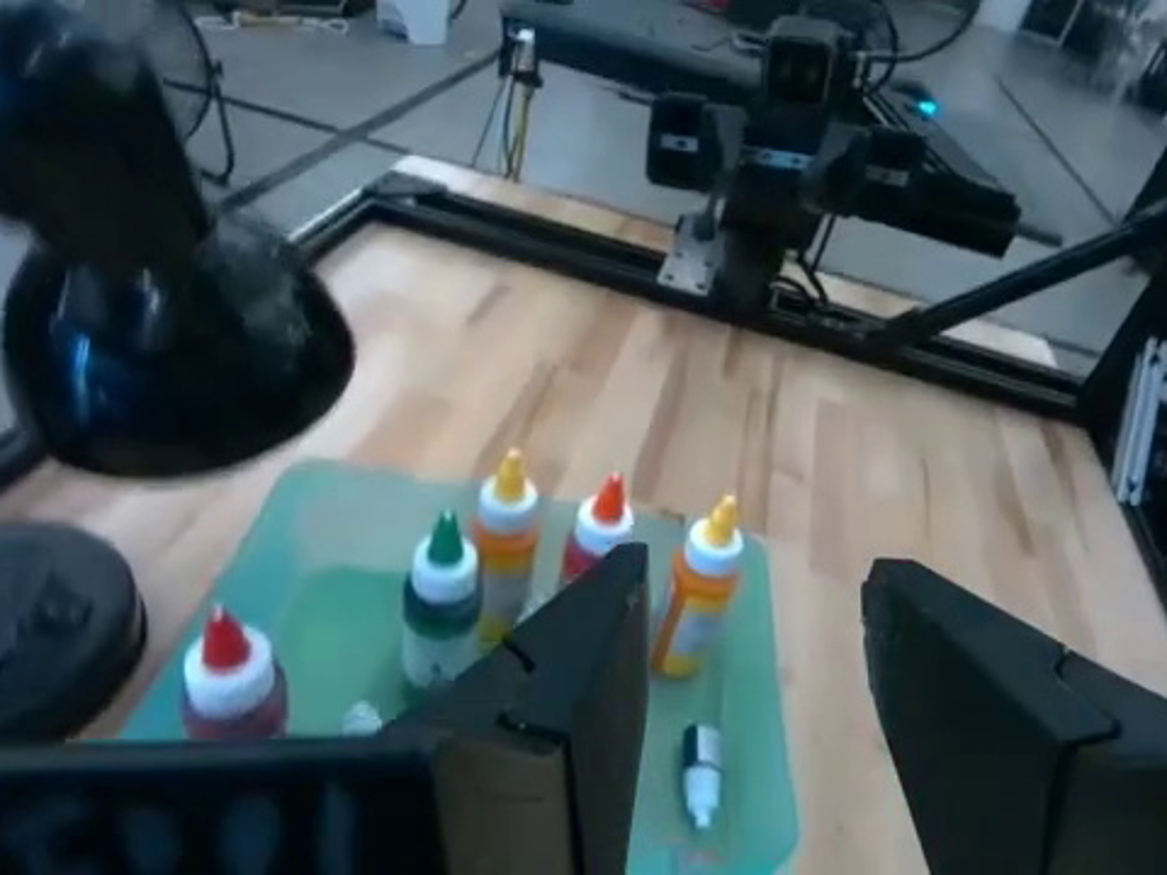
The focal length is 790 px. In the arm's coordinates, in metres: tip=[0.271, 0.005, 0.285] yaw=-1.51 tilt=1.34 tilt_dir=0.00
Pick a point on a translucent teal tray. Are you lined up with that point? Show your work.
Translucent teal tray: at (312, 579)
Spot straight below the gripper: below the picture
Offset right in the picture: about -0.159 m
Offset up in the picture: about 0.230 m
Picture right, in the arm's axes = (cos(yaw), sin(yaw)) = (cos(-1.51), sin(-1.51)) = (0.061, -0.998)
Picture up, in the arm's axes = (-sin(yaw), cos(yaw)) = (0.998, 0.061)
Move = offset right * picture right + offset up * picture up = -0.159 * (0.061, -0.998) + 0.230 * (0.998, 0.061) = (0.220, 0.173) m
New position = tip + move = (0.271, 0.005) + (0.220, 0.173) = (0.491, 0.178) m
Length of the move = sqrt(0.220^2 + 0.173^2) = 0.280 m
Lined up (within 0.02 m)? 0.280 >= 0.02, so no
